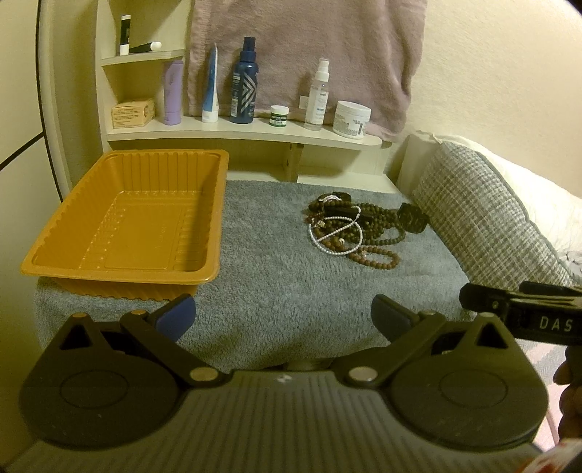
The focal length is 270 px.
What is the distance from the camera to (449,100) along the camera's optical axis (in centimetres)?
52.7

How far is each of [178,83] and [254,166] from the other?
22.9cm

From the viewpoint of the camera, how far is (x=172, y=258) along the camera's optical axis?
0.313m

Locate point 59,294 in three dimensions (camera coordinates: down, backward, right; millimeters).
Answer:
(75, -234, -269)

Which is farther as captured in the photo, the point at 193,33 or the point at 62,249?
the point at 193,33

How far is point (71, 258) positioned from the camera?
0.834 feet

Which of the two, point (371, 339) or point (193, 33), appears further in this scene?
point (193, 33)

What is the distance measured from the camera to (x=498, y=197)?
13.86 inches

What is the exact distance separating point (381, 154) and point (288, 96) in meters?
0.252

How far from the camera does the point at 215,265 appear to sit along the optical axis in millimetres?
226

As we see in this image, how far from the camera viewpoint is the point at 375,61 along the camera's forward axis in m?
0.420

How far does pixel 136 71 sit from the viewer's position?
0.386 m

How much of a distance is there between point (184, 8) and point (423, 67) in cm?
51.0

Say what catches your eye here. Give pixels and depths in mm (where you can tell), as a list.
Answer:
- brown bead bracelet (374, 257)
- orange tray (214, 218): 279 mm
- white pearl strand (336, 237)
- black watch (413, 218): 421 mm
- grey mat (276, 291): 298 mm
- grey woven cushion (483, 218): 358 mm

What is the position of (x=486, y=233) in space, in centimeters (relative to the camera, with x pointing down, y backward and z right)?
(0.4, -34.9, 32.4)

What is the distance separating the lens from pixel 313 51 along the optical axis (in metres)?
0.406

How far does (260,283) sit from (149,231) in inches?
6.87

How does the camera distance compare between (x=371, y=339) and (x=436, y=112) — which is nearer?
(x=371, y=339)
